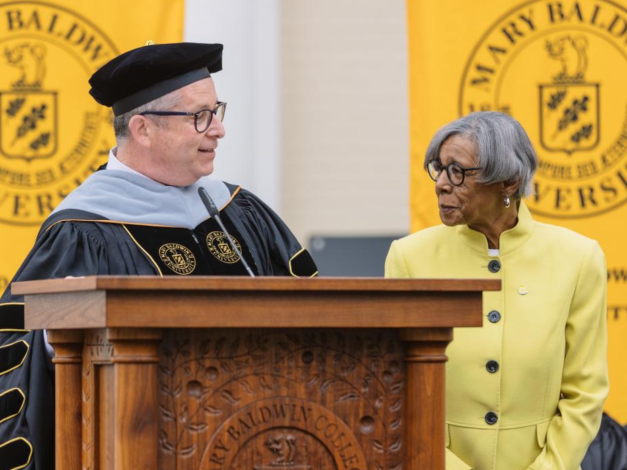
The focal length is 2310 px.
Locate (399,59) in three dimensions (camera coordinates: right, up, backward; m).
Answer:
(0.44, 0.90, -11.84)

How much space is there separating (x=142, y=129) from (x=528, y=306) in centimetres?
121

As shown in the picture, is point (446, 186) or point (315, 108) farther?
point (315, 108)

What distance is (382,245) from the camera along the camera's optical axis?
38.3ft

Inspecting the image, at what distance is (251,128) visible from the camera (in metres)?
10.3

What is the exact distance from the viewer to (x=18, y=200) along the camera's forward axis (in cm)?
968

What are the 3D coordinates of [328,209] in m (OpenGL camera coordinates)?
(0.08, 0.13, -11.81)

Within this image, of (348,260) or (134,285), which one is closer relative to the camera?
(134,285)

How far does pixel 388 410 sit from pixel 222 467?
1.17 feet

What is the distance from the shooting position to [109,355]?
12.8ft

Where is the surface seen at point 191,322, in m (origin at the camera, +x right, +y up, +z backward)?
(-0.20, -0.14, -3.74)

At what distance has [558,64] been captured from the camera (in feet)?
32.2

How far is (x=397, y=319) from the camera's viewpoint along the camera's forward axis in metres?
3.96

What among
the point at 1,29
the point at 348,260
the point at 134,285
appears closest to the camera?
the point at 134,285

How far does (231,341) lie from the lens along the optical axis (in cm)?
391

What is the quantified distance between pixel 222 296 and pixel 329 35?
8143 mm

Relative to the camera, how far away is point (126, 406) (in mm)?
3724

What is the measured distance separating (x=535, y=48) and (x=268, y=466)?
612cm

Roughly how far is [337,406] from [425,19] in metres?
5.87

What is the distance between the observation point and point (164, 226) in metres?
6.03

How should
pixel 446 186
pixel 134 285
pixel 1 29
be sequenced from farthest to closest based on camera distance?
pixel 1 29
pixel 446 186
pixel 134 285

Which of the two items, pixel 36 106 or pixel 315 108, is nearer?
pixel 36 106

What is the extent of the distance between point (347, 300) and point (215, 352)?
0.78 feet
